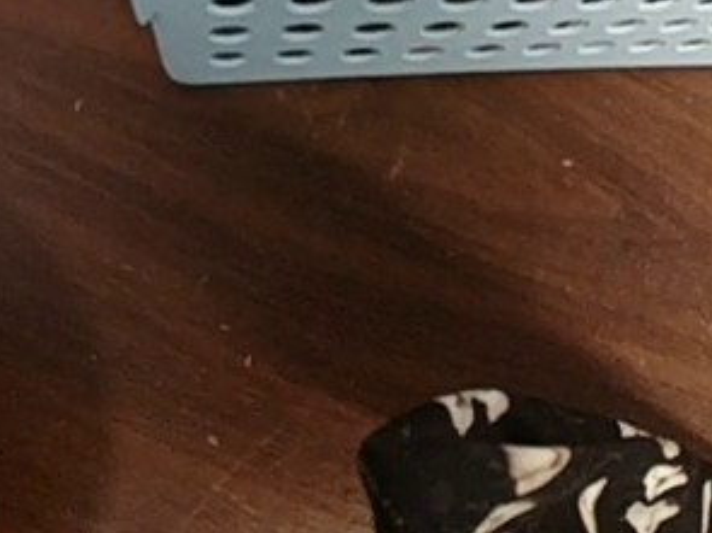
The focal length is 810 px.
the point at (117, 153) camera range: 0.188 m
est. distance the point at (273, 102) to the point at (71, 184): 0.053 m
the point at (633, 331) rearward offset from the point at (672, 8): 0.042 m
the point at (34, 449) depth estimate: 0.176 m
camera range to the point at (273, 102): 0.196 m
